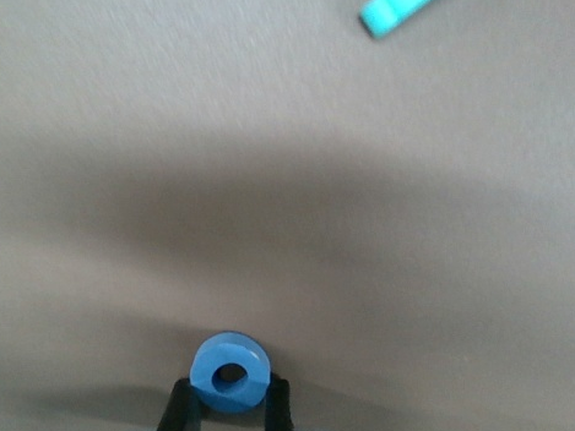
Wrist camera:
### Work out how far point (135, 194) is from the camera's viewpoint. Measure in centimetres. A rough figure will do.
14 cm

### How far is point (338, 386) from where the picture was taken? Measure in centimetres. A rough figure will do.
16 cm

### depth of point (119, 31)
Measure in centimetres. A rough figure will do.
13 cm

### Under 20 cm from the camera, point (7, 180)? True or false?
True

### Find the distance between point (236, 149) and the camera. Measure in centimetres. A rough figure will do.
14 cm

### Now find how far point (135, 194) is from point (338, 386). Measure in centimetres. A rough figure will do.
9 cm

